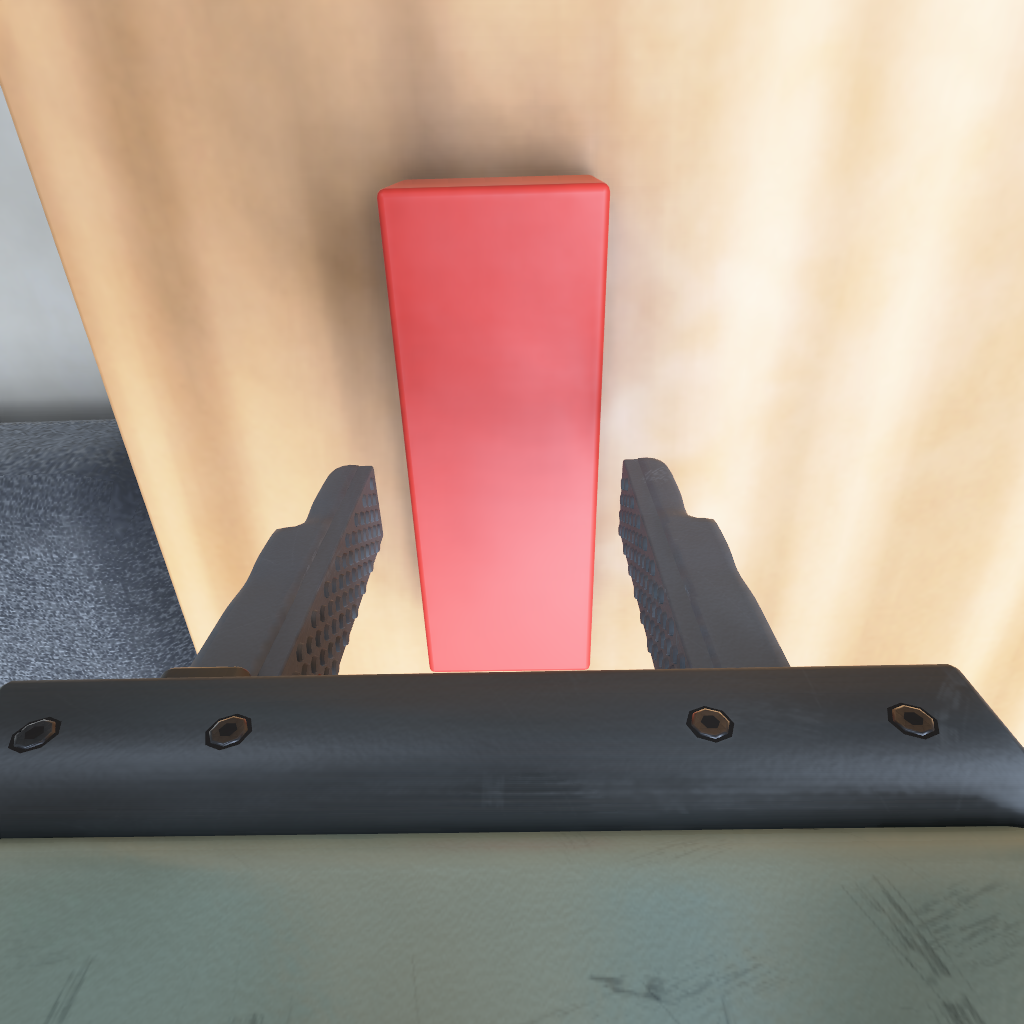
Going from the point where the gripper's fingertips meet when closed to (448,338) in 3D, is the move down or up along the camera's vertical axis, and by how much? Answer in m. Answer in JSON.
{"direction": "up", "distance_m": 0.041}

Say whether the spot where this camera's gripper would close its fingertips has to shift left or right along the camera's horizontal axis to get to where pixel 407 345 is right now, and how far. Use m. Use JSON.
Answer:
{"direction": "left", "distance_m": 0.024}

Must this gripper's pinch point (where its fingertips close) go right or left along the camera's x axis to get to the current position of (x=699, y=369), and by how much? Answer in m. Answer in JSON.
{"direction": "right", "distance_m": 0.063}

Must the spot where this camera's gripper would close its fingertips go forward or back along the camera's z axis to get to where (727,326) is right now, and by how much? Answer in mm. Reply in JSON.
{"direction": "forward", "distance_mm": 44}

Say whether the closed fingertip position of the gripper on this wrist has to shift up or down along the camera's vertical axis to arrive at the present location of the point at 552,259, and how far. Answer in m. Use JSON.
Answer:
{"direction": "up", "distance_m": 0.058}

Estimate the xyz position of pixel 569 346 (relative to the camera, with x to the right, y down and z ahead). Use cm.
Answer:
(1.5, -4.3, 17.3)

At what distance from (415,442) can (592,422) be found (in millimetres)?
49

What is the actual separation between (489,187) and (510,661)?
0.473 ft

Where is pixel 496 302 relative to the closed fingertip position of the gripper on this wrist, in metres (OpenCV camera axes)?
(-0.001, -0.049, 0.004)

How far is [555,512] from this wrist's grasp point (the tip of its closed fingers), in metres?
0.038

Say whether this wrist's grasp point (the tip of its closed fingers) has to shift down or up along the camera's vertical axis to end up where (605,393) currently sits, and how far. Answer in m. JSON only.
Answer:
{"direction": "up", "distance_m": 0.035}

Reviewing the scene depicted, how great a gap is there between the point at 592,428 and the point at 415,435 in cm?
4.9

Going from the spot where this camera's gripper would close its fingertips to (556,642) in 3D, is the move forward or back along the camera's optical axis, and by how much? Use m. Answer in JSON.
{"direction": "forward", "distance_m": 0.058}

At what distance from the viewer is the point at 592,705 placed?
0.072m

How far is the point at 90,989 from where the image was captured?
4.9 centimetres

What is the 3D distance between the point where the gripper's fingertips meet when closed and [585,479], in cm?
3.8

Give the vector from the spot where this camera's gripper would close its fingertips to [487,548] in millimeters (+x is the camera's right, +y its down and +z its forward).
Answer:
(-4, 15, 40)

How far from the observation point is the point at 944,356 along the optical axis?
0.697 ft

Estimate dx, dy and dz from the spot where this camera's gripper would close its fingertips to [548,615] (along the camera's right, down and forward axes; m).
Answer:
(0.015, 0.037, 0.053)

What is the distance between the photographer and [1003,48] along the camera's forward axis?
173 millimetres
